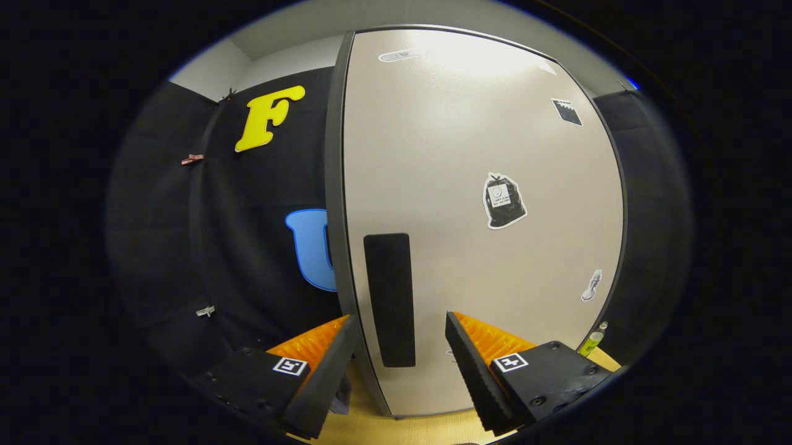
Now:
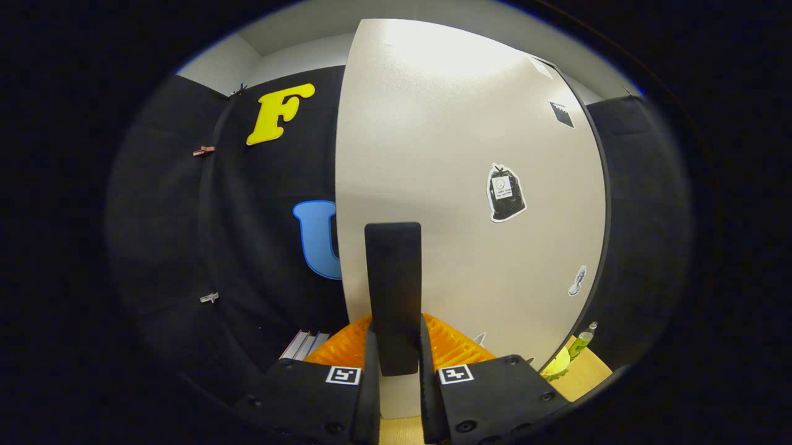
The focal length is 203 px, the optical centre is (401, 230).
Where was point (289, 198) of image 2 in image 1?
[280, 207]
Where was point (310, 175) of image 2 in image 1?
[301, 182]
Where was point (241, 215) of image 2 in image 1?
[232, 225]
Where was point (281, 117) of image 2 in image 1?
[270, 122]
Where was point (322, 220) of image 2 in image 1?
[315, 230]
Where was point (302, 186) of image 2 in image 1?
[294, 194]
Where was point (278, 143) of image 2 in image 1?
[267, 149]
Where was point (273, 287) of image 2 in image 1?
[269, 299]
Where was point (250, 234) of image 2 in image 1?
[242, 245]
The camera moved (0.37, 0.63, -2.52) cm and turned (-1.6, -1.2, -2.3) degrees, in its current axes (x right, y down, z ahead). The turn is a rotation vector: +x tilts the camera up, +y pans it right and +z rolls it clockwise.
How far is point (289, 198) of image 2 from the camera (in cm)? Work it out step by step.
Same point in image 1: (280, 207)
Lens distortion: too large to triangulate
Depth by eye: about 57.3 cm
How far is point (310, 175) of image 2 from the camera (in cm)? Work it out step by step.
Same point in image 1: (301, 182)
Lens distortion: too large to triangulate
Depth by eye: about 57.2 cm
